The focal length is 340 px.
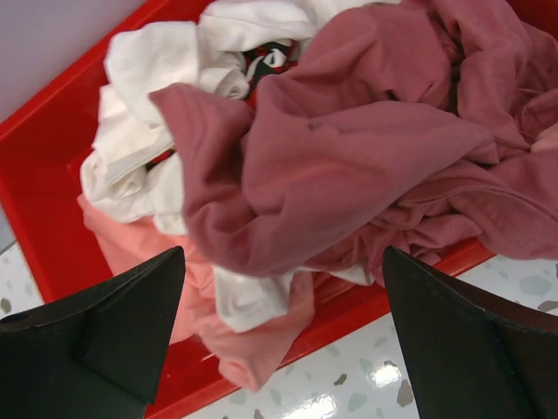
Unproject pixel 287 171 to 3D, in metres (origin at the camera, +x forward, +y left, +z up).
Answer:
(0.154, -0.001, 0.019)

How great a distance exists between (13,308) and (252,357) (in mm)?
337

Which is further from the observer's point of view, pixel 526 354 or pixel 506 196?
pixel 506 196

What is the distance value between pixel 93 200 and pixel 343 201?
0.222 m

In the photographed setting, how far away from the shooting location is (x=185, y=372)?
0.289 m

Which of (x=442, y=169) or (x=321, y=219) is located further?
(x=442, y=169)

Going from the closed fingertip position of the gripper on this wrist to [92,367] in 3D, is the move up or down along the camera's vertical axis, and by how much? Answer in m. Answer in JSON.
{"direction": "down", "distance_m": 0.017}

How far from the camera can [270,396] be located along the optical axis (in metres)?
0.313

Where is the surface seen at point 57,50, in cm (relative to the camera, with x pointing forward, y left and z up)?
(26.9, 18.2, 13.1)

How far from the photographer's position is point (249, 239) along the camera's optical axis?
16.2 centimetres

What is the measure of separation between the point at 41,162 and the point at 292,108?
295mm

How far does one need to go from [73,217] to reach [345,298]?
0.274 meters

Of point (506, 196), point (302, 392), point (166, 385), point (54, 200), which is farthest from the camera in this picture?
point (54, 200)

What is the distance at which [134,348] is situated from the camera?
0.101 m

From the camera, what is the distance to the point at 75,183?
1.159 feet

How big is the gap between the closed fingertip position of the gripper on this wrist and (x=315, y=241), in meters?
0.021

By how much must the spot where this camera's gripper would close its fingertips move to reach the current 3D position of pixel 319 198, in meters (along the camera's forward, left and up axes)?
(0.001, -0.016, 0.025)

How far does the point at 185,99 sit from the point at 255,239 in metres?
0.104

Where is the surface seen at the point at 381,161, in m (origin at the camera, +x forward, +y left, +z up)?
(0.151, -0.042, 0.023)

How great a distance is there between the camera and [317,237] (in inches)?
6.37

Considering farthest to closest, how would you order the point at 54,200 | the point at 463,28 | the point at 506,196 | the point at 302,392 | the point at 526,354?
the point at 54,200 > the point at 302,392 > the point at 463,28 > the point at 506,196 > the point at 526,354

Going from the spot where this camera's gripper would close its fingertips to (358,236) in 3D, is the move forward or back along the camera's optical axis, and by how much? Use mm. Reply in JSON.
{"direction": "forward", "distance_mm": 80}

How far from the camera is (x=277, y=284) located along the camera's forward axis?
0.239 m

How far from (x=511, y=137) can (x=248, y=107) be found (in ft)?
0.534

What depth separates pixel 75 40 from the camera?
0.888ft

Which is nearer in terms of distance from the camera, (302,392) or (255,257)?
(255,257)

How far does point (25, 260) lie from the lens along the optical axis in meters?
0.285
